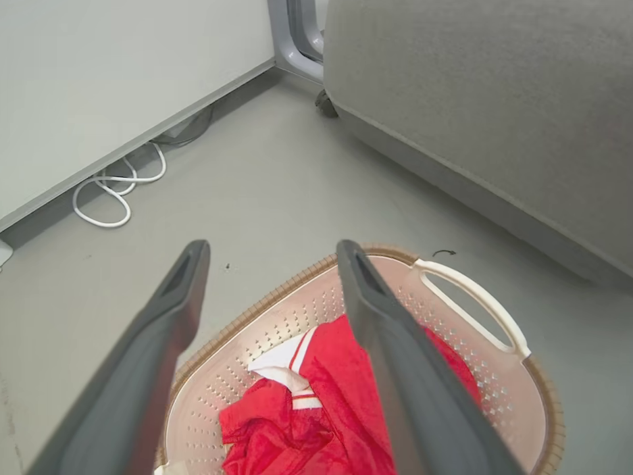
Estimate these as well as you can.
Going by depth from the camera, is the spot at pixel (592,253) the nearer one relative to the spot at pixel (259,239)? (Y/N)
Y
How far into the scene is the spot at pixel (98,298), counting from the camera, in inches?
19.4 inches
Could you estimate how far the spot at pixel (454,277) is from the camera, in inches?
12.0 inches
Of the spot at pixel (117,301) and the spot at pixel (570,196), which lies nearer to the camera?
the spot at pixel (570,196)
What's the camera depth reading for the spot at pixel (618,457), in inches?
14.5 inches
